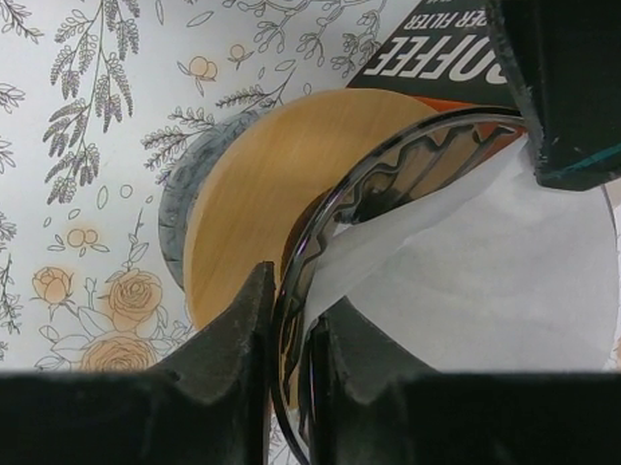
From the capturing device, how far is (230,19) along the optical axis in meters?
0.25

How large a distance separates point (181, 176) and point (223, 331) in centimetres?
17.7

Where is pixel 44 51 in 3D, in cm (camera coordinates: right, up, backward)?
(-11.5, 7.8, -22.0)

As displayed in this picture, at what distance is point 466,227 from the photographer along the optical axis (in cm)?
14.2

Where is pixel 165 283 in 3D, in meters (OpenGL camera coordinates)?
(-0.075, -0.026, -0.273)

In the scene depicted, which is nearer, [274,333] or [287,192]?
[274,333]

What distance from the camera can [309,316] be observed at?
116mm

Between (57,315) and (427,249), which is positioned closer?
(427,249)

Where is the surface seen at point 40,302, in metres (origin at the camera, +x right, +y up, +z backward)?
(-0.130, -0.034, -0.250)

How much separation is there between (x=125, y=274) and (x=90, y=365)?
0.05 metres

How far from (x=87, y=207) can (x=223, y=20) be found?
0.360ft

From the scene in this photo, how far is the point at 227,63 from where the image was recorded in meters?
0.25

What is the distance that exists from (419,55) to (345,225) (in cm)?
14.7

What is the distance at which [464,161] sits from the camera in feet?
0.44

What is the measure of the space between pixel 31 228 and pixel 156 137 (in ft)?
0.23

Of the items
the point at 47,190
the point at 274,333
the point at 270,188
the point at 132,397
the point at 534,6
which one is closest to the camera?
the point at 132,397

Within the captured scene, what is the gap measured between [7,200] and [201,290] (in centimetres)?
12.7

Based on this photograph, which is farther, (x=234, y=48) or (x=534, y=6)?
(x=234, y=48)

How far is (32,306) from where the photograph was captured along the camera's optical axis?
0.25 m

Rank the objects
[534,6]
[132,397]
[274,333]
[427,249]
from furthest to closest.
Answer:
[427,249] → [274,333] → [534,6] → [132,397]

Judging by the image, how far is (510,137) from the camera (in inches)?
5.26

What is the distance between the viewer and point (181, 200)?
263 mm

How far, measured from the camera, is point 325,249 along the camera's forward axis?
12.4cm
